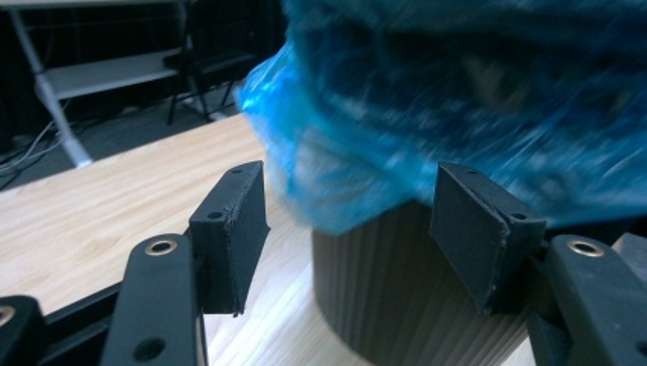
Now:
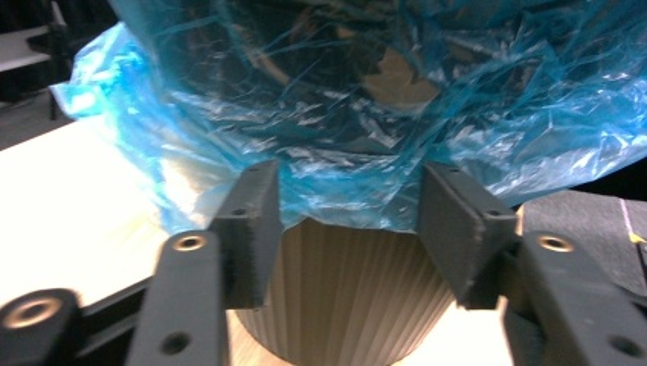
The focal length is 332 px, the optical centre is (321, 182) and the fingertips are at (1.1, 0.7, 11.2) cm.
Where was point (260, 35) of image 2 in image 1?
[404, 61]
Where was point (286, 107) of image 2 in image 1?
[414, 110]
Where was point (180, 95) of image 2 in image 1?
[337, 99]
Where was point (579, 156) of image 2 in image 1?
out of view
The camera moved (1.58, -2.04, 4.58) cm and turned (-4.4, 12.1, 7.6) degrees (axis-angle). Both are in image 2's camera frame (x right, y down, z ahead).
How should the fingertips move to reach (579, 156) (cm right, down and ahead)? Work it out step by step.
Match in image 1: out of view, so can't triangulate
Depth by eye ≈ 12.2 cm
Right of the camera = (x − centre x) × depth ÷ focal length = (579 − 321) × 12.2 ÷ 332 = 9.5 cm
Down from the camera = (y − centre y) × depth ÷ focal length = (156 − 182) × 12.2 ÷ 332 = -1.0 cm
From the fingertips = (right, down, depth) − fingertips = (9.5, -1.0, 12.2) − (1.1, 0.7, 11.2) = (8.4, -1.7, 1.0) cm
Between the fingers? no
